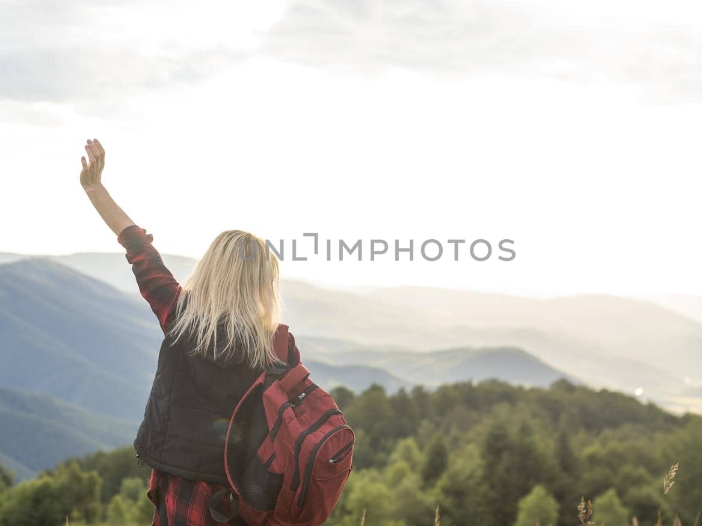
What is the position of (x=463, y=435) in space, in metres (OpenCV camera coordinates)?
(10.83, 16.66, 68.30)

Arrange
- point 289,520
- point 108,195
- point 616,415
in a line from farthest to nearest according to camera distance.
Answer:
point 616,415
point 108,195
point 289,520

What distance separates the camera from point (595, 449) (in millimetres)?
51141

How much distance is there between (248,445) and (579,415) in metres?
79.4

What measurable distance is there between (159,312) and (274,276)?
20.9 inches

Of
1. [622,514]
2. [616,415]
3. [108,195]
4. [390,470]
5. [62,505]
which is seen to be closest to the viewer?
[108,195]

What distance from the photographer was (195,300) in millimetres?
2957

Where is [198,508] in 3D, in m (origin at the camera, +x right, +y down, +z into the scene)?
(-0.61, 0.99, 2.90)

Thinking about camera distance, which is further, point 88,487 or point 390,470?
point 88,487

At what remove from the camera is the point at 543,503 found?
39.4 metres

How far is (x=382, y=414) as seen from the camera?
76.2 meters

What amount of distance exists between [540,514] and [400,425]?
3743cm

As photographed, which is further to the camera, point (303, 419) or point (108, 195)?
point (108, 195)

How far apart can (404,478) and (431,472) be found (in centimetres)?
565

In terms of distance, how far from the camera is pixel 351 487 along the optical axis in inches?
1964

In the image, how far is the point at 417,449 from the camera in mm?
61293

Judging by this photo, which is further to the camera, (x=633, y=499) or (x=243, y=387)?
(x=633, y=499)

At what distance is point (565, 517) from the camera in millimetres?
44362

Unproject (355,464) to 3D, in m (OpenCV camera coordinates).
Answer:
(0.50, 20.11, 71.09)

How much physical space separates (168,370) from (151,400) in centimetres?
19

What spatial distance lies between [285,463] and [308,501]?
0.18 meters

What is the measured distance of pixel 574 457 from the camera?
48.7m

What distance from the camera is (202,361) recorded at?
291 centimetres
